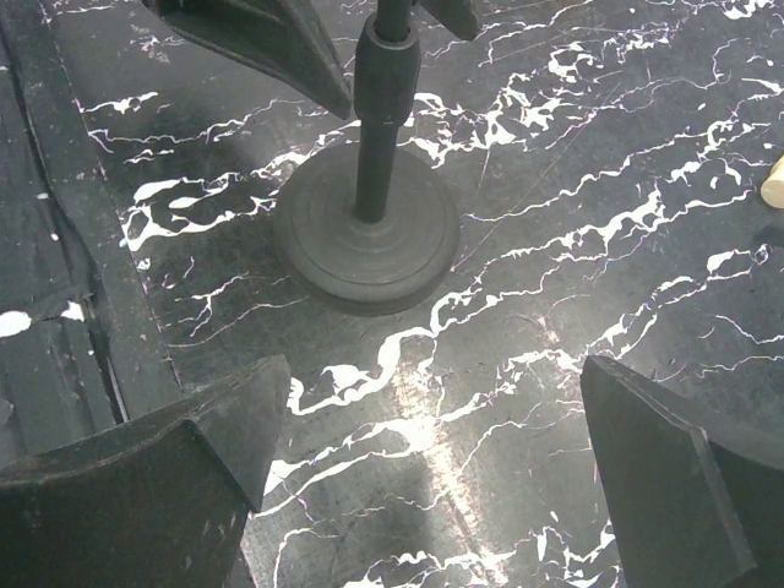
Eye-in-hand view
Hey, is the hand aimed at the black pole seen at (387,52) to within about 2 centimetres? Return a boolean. False
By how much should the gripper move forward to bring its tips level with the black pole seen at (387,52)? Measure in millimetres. Close to 103 millimetres.
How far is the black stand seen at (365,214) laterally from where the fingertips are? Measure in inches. I'd say 1.5 inches left.
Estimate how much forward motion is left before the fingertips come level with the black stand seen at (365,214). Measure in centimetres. Estimated 14.3 centimetres.
